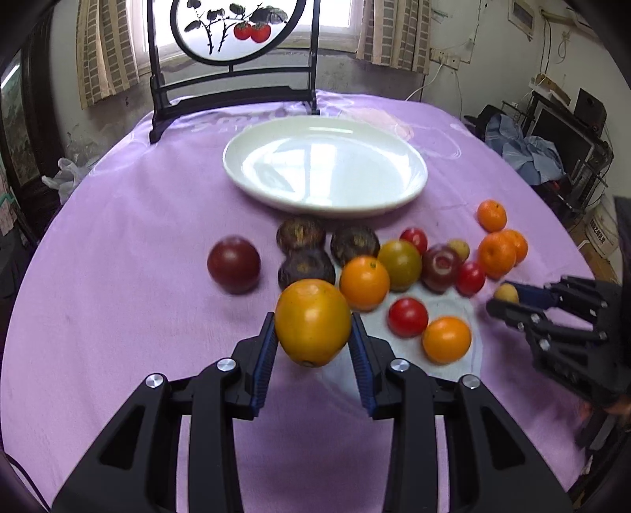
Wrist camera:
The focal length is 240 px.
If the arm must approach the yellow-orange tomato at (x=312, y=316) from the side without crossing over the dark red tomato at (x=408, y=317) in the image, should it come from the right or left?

left

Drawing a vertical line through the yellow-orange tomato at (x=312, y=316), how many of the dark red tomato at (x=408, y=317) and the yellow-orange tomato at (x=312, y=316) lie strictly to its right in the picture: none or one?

one

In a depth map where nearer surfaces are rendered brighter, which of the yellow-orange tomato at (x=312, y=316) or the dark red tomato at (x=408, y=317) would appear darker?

the dark red tomato

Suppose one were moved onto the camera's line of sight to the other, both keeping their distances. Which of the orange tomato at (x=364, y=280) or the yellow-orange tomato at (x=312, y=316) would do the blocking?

the yellow-orange tomato

